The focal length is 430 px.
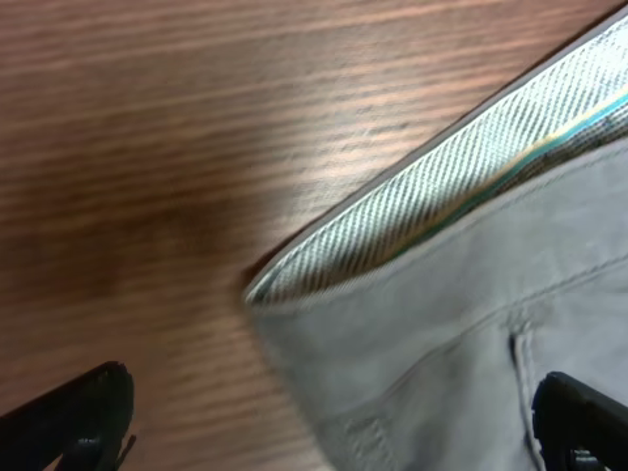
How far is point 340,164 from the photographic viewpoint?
0.420ft

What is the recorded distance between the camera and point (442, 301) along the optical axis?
0.134 meters

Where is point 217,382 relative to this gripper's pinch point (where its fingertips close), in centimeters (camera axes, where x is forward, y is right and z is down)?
(3.7, -3.3, 1.1)

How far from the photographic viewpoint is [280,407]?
5.31 inches

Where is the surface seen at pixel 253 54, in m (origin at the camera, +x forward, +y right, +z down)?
(0.122, -0.017, -0.051)

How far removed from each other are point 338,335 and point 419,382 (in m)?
0.033

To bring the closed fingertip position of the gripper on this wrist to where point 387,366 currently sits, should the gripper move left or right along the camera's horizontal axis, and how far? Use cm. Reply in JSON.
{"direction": "right", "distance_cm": 2.0}

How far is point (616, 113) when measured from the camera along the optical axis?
0.135 metres

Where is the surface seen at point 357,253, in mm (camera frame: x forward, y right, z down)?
(132, 14, 5)

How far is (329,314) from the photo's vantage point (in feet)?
0.433

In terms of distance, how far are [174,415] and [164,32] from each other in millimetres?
112

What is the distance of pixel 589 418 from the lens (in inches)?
2.89

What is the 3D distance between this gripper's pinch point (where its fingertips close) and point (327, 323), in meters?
0.038

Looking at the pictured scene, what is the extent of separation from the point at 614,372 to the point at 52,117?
19.8 cm

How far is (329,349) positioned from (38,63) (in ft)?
0.375

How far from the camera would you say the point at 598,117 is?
134 mm

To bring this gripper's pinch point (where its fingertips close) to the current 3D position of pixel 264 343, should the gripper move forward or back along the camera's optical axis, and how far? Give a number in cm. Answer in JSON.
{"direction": "forward", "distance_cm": 3.7}

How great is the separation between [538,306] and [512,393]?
0.031 meters

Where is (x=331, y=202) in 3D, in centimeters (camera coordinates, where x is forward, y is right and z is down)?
(12.9, 0.6, -1.0)

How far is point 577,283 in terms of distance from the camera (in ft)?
0.453

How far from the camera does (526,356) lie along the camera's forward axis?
0.460 feet

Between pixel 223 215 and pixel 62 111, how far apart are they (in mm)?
51
